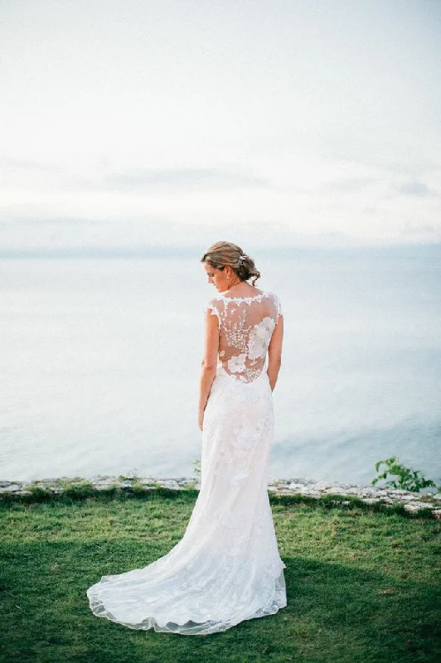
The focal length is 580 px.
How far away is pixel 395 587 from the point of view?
207 inches

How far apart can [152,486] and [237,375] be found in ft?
11.1

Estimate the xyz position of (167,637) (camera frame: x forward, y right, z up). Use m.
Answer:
(4.47, -0.41, -2.35)

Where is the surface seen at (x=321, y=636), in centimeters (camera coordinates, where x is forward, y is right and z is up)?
(451, 78, -236)

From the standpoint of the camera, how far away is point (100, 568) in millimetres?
5633

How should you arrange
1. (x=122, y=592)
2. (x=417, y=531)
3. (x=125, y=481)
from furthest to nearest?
(x=125, y=481) > (x=417, y=531) > (x=122, y=592)

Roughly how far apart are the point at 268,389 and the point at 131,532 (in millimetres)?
2591

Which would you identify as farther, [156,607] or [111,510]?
[111,510]

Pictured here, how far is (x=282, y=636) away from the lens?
4.51 metres

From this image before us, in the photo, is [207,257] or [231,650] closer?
[231,650]

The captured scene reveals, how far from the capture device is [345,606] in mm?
4957

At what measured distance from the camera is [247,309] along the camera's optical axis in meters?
5.09

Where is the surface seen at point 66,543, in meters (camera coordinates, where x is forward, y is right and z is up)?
(6.21, -1.64, -2.25)

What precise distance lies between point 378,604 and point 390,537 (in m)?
1.56

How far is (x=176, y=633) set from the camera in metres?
4.52

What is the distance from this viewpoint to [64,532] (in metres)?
6.57

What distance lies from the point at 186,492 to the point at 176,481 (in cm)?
60

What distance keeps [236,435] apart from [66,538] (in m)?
2.51

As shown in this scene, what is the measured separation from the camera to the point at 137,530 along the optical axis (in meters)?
6.67

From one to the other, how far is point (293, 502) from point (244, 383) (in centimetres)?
297

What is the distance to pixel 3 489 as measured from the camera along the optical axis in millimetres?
7742

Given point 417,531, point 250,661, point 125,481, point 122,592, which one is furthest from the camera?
point 125,481

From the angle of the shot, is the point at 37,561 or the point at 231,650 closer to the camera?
the point at 231,650
